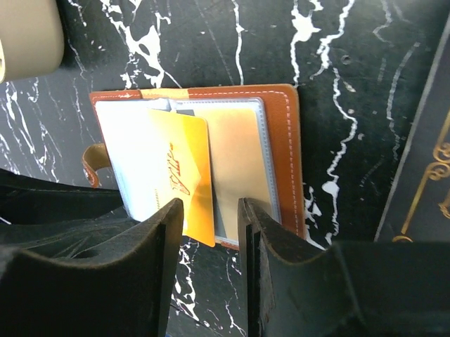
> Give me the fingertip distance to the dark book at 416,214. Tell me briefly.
The gap from the gripper tips to the dark book at 416,214 is around 9.2 centimetres.
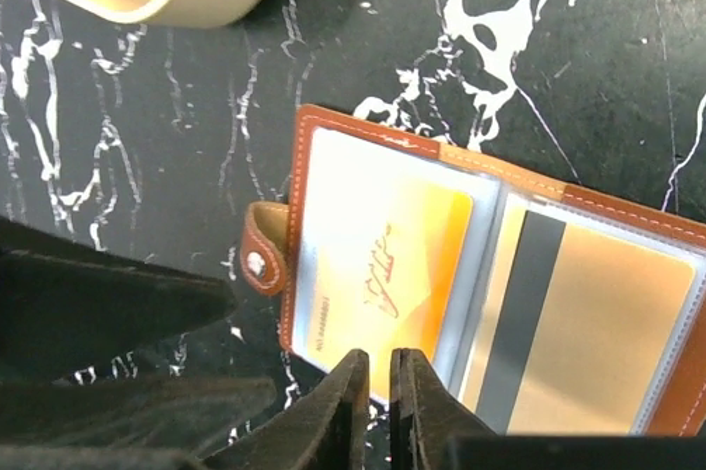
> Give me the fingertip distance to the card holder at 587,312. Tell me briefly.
The gap from the gripper tips to the card holder at 587,312 is around 6.3 centimetres.
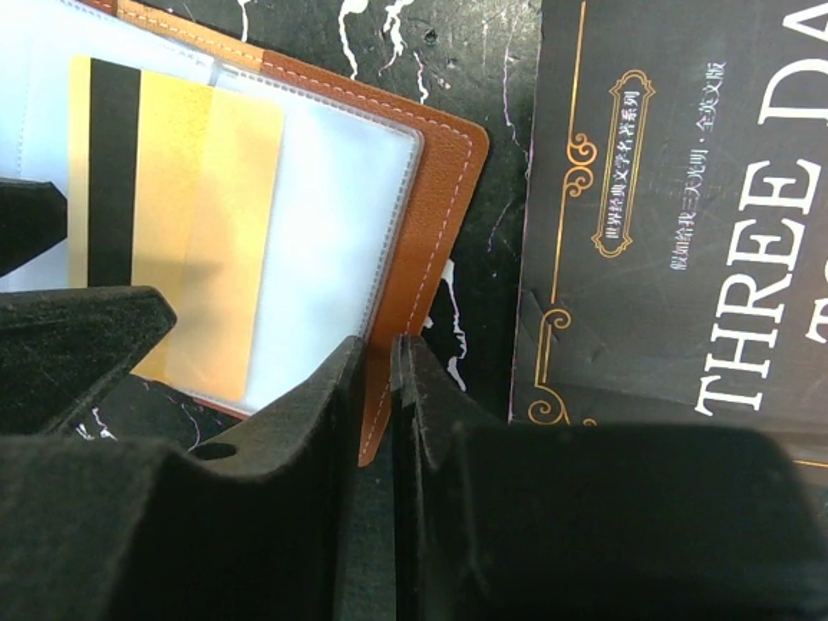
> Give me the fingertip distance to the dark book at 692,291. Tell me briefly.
The gap from the gripper tips to the dark book at 692,291 is around 7.7 centimetres.
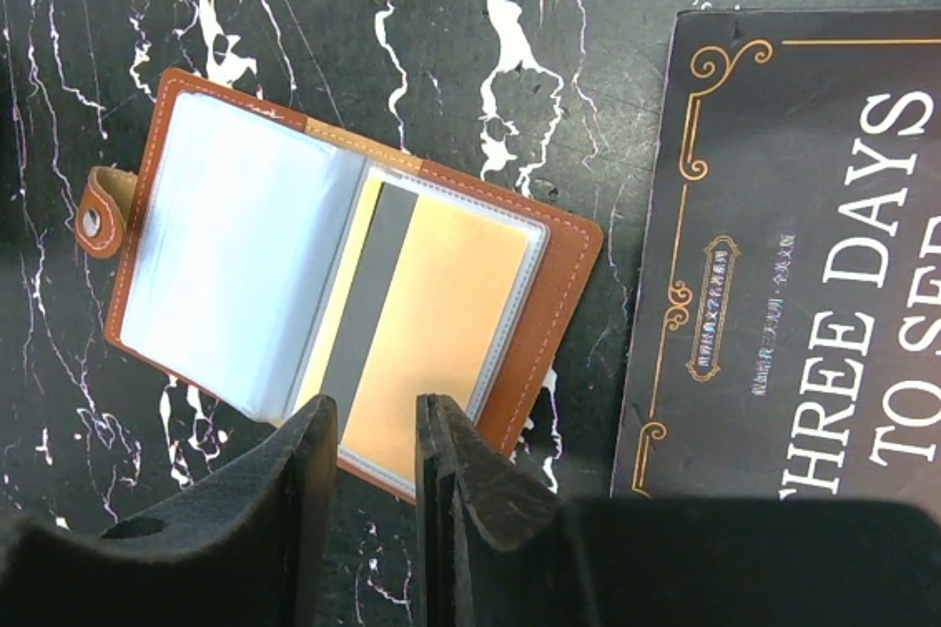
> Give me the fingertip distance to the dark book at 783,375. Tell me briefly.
The gap from the gripper tips to the dark book at 783,375 is around 10.9 centimetres.
